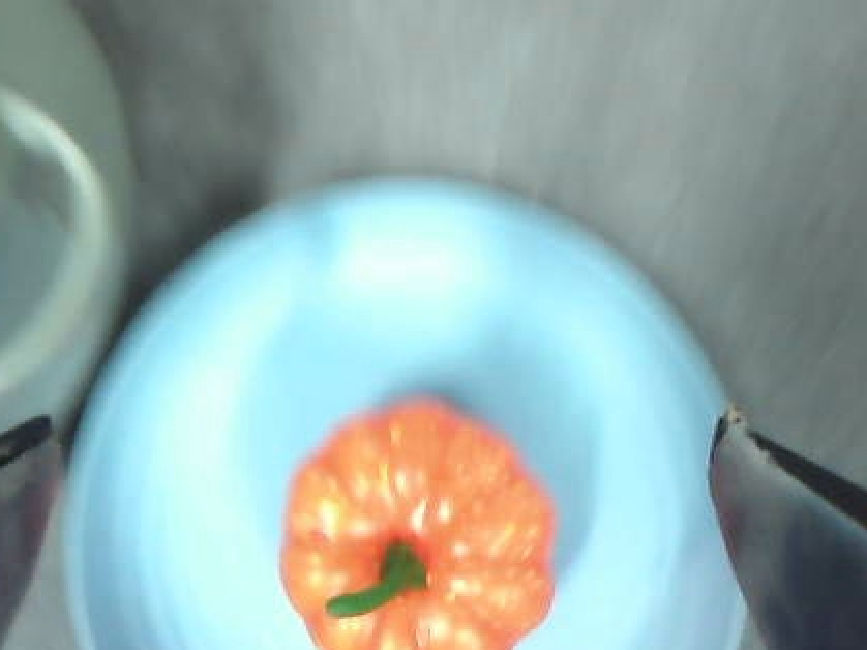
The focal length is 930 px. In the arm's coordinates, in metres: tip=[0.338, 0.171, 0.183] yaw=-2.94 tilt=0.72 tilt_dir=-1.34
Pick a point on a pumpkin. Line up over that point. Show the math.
Pumpkin: at (419, 541)
Where the gripper would land: (395, 513)
Error right in the picture ≈ 0.007 m
Error up in the picture ≈ -0.007 m
Picture right, in the arm's axes = (cos(yaw), sin(yaw)) = (cos(-2.94), sin(-2.94)) = (-0.980, -0.200)
Picture up, in the arm's axes = (-sin(yaw), cos(yaw)) = (0.200, -0.980)
Move = error right × picture right + error up × picture up = 0.007 × (-0.980, -0.200) + (-0.007) × (0.200, -0.980) = (-0.008, 0.005) m
Target = tip + move = (0.338, 0.171) + (-0.008, 0.005) = (0.330, 0.176) m
Distance to move = √((-0.008)² + 0.005²) = 0.009 m
Lined up already (within 0.02 m)? 0.009 < 0.02, so yes
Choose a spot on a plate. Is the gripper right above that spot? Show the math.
Plate: at (210, 392)
Where the gripper would land: (395, 513)
Error right in the picture ≈ -0.062 m
Error up in the picture ≈ 0.043 m
Picture right, in the arm's axes = (cos(yaw), sin(yaw)) = (cos(-2.94), sin(-2.94)) = (-0.980, -0.200)
Picture up, in the arm's axes = (-sin(yaw), cos(yaw)) = (0.200, -0.980)
Move = error right × picture right + error up × picture up = -0.062 × (-0.980, -0.200) + 0.043 × (0.200, -0.980) = (0.069, -0.030) m
Target = tip + move = (0.338, 0.171) + (0.069, -0.030) = (0.407, 0.141) m
Distance to move = √(0.069² + (-0.030)²) = 0.075 m
Lined up (within 0.02 m)? 0.075 ≥ 0.02, so no
